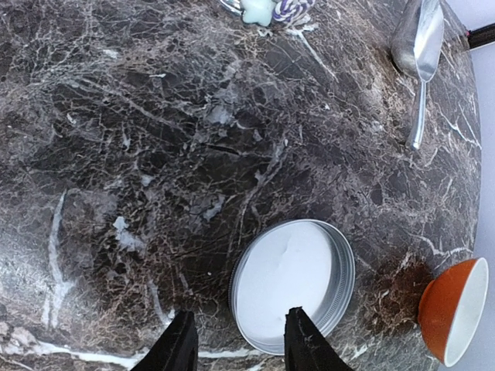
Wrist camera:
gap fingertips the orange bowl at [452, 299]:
20.7 centimeters.
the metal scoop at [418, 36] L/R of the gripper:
Right.
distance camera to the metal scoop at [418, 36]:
17.4 centimeters.
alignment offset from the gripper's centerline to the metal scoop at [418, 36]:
15.9 centimeters right, 13.3 centimeters up.
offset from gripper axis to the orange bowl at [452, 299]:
18.8 centimeters right, 7.5 centimeters down.
